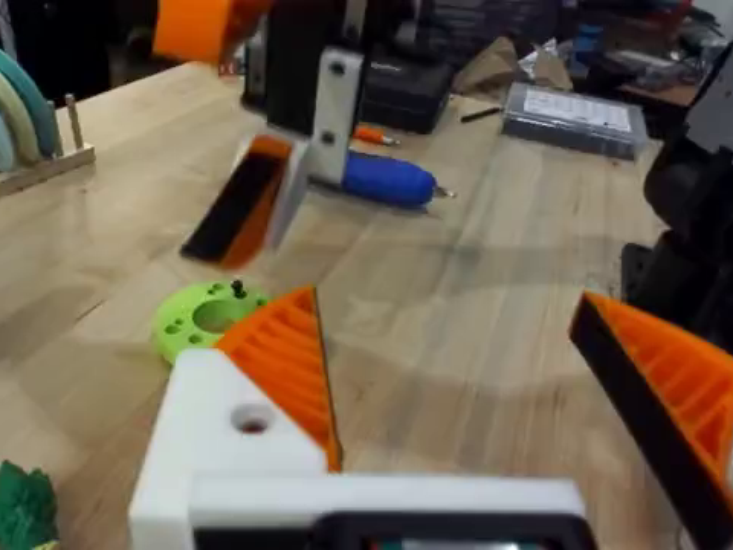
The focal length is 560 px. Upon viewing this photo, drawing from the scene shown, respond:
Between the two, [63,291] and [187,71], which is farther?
[187,71]

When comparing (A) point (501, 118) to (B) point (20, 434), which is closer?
(B) point (20, 434)

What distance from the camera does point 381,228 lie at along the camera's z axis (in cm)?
56.3

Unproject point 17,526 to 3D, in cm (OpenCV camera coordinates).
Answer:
(-16.4, 11.8, 24.9)

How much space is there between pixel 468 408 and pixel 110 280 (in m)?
0.295

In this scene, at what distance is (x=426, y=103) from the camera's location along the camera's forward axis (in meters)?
0.770

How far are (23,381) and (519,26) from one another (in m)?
1.435

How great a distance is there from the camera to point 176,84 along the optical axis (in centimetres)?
84.7

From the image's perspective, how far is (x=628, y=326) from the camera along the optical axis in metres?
0.173

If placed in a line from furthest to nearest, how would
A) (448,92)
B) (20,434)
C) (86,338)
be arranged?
(448,92) > (86,338) > (20,434)

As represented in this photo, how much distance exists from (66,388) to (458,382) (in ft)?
0.867

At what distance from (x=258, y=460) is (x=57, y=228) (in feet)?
1.497

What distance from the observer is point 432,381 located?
39.8 cm

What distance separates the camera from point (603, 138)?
0.795 m

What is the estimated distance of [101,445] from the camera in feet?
1.032

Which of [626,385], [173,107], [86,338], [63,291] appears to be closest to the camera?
[626,385]

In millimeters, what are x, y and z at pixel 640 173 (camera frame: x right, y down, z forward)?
(361, -134, 767)

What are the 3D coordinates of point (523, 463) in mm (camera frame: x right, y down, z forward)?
(96, 117, 352)

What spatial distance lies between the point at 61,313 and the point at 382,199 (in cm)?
33.3

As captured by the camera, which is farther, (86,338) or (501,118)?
(501,118)

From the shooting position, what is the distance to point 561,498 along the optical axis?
0.342ft

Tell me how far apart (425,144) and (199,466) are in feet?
2.276

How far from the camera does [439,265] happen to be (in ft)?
1.713
